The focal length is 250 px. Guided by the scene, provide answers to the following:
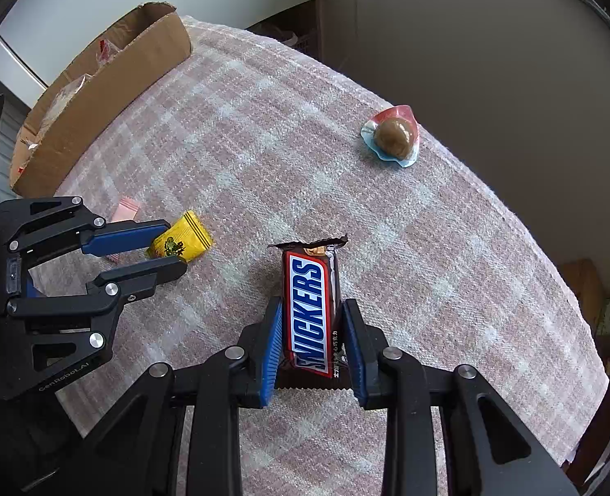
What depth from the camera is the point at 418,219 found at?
140mm

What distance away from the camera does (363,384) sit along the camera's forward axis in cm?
7.0

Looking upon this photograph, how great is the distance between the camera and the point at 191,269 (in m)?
0.146

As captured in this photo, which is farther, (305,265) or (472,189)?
(472,189)

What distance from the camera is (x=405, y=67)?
0.437 m

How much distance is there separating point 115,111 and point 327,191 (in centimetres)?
23.8

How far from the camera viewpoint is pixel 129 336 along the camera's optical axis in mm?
138

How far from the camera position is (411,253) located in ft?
0.450

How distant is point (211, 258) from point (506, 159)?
0.614 meters

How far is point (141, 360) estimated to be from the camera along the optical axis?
134 millimetres

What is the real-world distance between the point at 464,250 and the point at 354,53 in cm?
62.9

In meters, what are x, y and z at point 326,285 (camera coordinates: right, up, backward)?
(0.010, -0.017, -0.112)

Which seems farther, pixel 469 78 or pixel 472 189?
pixel 469 78

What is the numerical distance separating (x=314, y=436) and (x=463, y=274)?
13.3 cm

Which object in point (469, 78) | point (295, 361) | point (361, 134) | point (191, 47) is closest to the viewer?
point (295, 361)

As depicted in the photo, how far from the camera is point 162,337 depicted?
0.138m

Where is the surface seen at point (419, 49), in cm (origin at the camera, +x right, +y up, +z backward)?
(24.0, 41.7, -36.7)
